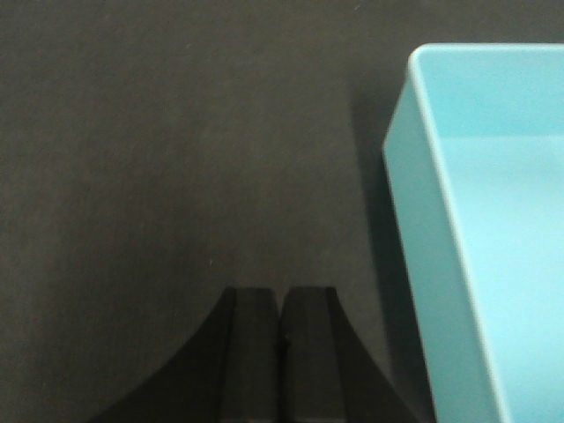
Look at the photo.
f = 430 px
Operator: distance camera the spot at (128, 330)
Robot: 289 mm.
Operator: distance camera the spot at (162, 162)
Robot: 341 mm.
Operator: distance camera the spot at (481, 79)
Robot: 299 mm.
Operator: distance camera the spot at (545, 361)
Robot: 301 mm.
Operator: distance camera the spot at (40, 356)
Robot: 279 mm.
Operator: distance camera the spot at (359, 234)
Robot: 329 mm.
